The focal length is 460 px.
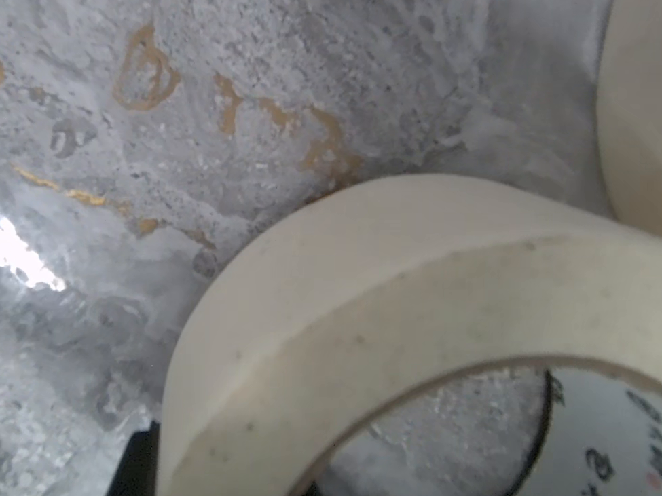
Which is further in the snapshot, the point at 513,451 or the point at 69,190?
the point at 513,451

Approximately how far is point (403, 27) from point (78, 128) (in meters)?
0.074

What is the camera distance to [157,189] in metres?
0.094

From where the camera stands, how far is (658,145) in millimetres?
110

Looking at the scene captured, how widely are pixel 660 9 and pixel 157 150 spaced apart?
10.6cm

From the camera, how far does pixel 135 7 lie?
0.085 meters

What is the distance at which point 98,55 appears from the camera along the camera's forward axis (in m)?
0.084

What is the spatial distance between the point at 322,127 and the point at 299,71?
13mm

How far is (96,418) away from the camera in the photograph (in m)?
0.102

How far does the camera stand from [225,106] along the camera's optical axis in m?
0.095

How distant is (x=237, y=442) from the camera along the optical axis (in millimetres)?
73

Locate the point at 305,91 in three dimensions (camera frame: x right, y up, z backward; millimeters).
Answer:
(-6, 32, -99)

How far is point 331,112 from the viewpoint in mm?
102

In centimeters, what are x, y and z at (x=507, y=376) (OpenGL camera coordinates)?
(4.1, -2.9, -13.1)

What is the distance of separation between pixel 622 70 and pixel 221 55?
86 millimetres

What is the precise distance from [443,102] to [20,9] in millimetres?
93

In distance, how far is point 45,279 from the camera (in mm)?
91

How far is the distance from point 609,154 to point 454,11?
47mm

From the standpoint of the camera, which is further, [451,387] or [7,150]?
[451,387]

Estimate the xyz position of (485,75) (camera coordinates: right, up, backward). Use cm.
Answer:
(3.3, 3.7, -11.1)

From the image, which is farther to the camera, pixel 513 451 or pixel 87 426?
pixel 513 451
